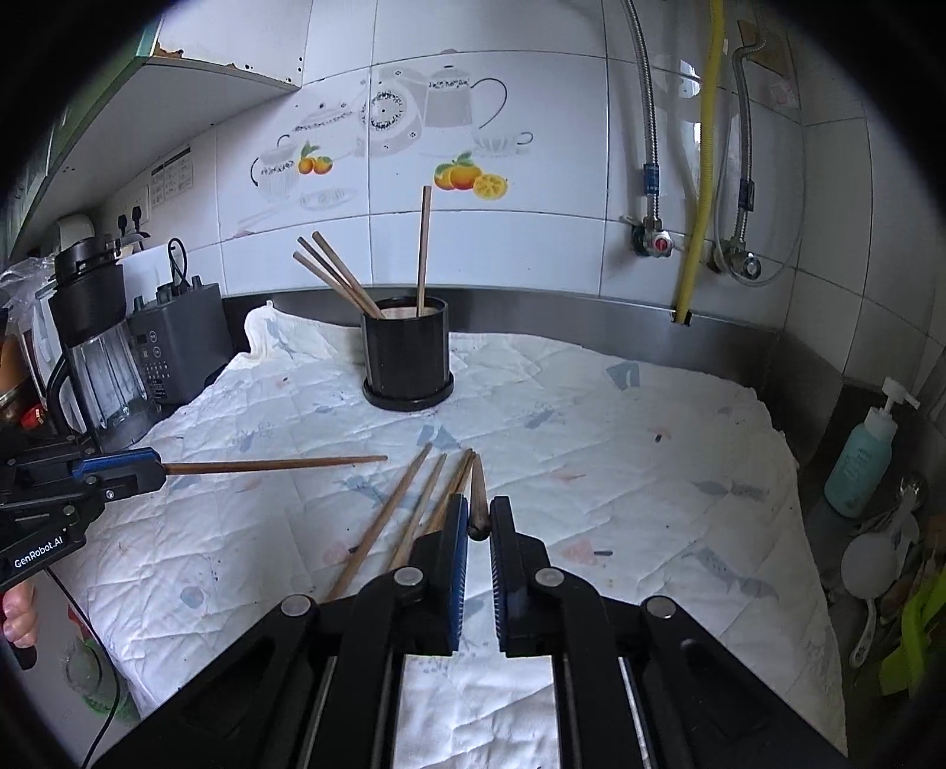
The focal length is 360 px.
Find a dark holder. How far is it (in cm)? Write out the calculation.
Position in the image: (405, 348)
Opposite edges: (364, 354), (448, 353)
Span in pixels = sqrt((448 - 364)^2 + (354 - 353)^2) = 84 px
Physical span: about 9.6 cm
Depth = focal length * physical span / span in pixels = 360 * 9.6 / 84 = 41.1 cm
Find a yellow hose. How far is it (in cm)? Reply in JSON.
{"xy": [704, 183], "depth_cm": 32.1}
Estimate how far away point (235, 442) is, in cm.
34.6
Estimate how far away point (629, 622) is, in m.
0.064
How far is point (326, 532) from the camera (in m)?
0.254
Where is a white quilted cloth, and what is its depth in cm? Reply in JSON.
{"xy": [655, 479], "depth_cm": 30.6}
